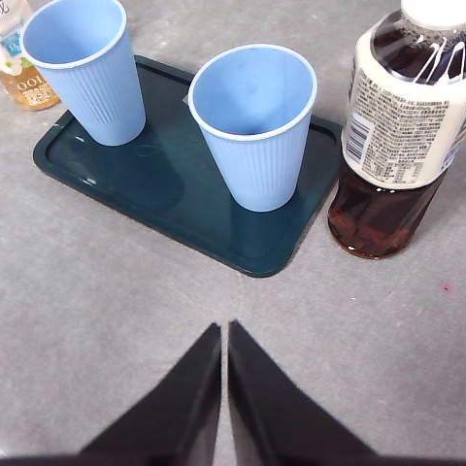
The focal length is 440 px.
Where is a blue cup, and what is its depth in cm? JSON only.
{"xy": [75, 41], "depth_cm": 37.4}
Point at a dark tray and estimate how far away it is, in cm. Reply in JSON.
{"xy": [161, 179], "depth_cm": 39.5}
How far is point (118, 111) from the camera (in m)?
0.376
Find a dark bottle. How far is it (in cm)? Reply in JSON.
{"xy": [424, 68], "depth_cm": 18.7}
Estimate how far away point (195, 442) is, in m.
0.080
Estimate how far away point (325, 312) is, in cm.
32.2
